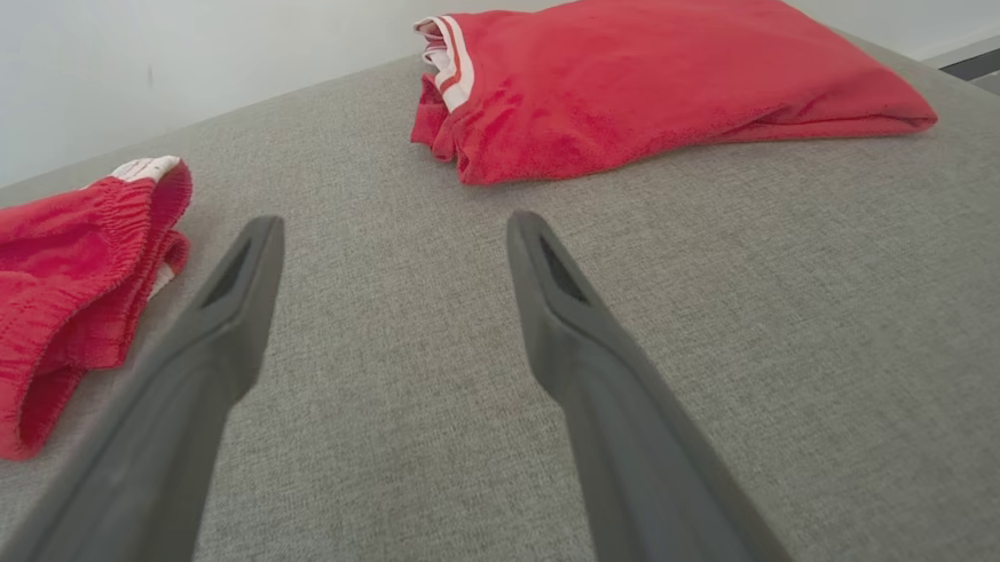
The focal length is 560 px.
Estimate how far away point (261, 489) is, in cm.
17.0
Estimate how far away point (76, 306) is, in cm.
20.0
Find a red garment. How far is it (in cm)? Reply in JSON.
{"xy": [630, 73], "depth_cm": 26.2}
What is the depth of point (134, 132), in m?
0.570
